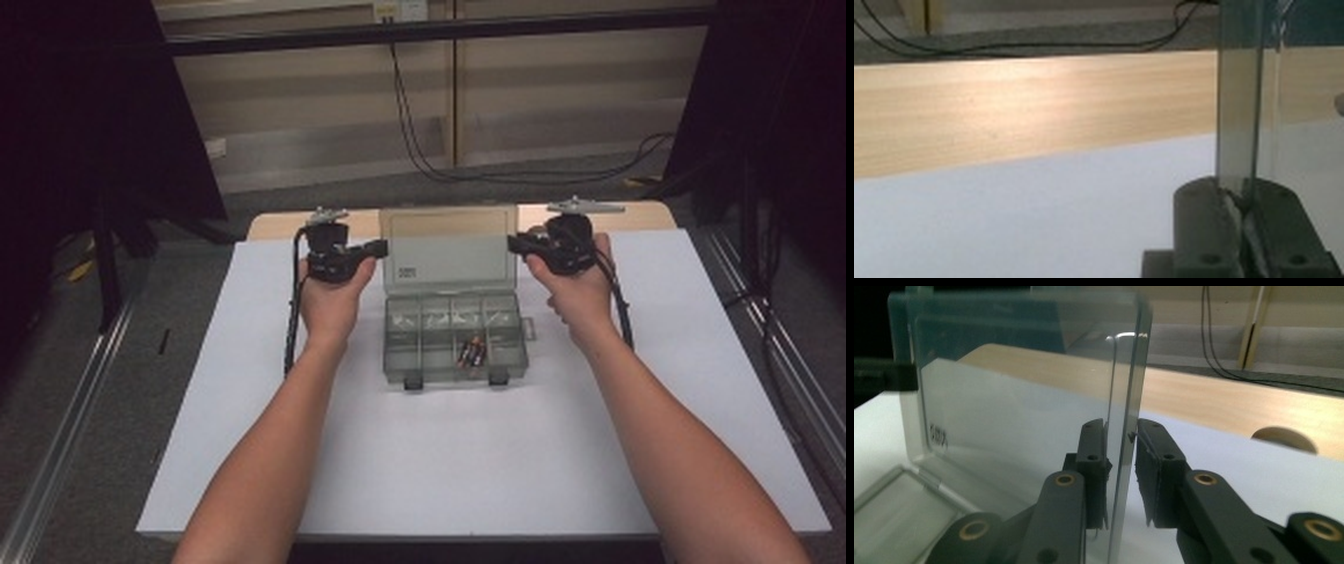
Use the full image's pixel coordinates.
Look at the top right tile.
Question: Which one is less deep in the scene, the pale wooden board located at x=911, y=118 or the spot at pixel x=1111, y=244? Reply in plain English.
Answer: In the comparison between the pale wooden board located at x=911, y=118 and the spot at pixel x=1111, y=244, the closer to the camera is the spot at pixel x=1111, y=244.

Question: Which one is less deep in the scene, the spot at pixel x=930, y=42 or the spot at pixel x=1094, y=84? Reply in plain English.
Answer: In the comparison between the spot at pixel x=930, y=42 and the spot at pixel x=1094, y=84, the closer to the camera is the spot at pixel x=1094, y=84.

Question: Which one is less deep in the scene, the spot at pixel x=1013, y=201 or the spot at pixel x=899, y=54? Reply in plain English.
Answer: In the comparison between the spot at pixel x=1013, y=201 and the spot at pixel x=899, y=54, the closer to the camera is the spot at pixel x=1013, y=201.

